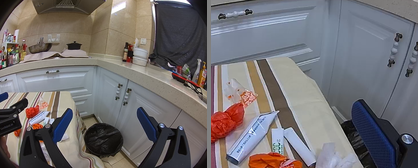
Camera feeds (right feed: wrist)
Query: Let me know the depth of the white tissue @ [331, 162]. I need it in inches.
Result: 9.6 in
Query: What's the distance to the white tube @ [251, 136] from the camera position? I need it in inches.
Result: 10.9 in
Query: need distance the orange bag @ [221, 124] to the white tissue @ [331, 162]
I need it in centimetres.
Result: 18.3 cm
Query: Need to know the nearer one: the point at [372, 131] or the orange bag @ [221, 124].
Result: the point at [372, 131]
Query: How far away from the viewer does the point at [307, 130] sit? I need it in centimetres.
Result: 33.0 cm
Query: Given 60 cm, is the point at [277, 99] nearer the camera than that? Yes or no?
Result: yes
